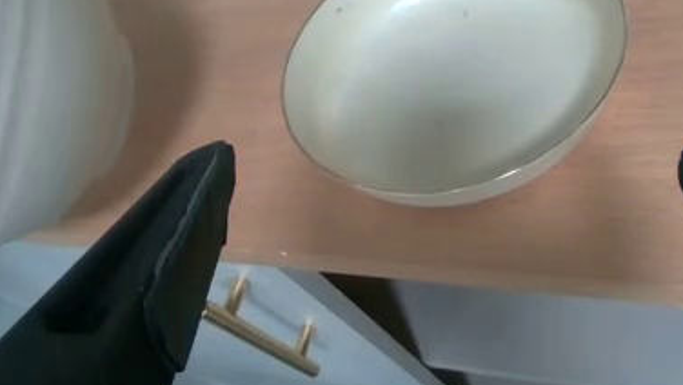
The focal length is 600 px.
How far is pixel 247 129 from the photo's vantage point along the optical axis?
31.1cm

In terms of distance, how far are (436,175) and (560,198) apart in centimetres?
5.3

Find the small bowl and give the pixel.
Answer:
(456,55)

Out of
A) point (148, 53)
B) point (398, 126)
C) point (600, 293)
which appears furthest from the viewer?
point (148, 53)

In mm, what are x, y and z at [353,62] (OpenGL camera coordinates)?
(7, 65, -297)

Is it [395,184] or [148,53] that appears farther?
[148,53]

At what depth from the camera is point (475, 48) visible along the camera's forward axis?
279 mm

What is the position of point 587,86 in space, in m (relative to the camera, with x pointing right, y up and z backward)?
(0.104, 0.045, -0.241)

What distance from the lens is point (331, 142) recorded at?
271 mm

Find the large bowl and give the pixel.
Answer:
(0, 62)

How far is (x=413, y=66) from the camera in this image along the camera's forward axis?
28.8cm

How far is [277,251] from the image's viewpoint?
0.259 meters

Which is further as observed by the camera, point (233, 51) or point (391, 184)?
point (233, 51)

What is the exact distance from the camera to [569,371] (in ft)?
1.745

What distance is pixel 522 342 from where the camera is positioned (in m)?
0.564

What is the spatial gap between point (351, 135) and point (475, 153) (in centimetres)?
6.0

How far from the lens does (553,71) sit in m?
0.254

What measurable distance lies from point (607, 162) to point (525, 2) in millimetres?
96

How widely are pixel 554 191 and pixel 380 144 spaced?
0.270ft
